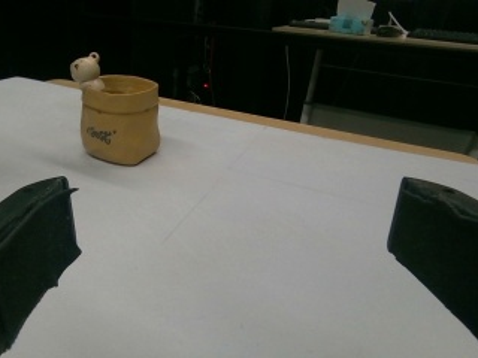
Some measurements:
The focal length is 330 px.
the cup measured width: 7.8 cm.
